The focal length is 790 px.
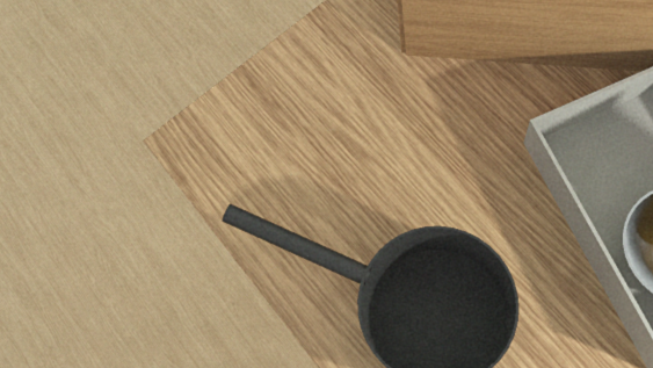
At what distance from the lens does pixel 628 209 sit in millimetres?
942

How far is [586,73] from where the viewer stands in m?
1.004

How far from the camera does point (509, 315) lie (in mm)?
892

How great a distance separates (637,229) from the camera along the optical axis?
3.013ft

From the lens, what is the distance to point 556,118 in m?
0.937

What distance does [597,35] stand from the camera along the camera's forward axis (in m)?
0.926

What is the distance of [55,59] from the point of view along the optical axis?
216.1 cm

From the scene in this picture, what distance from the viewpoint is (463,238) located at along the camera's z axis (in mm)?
885
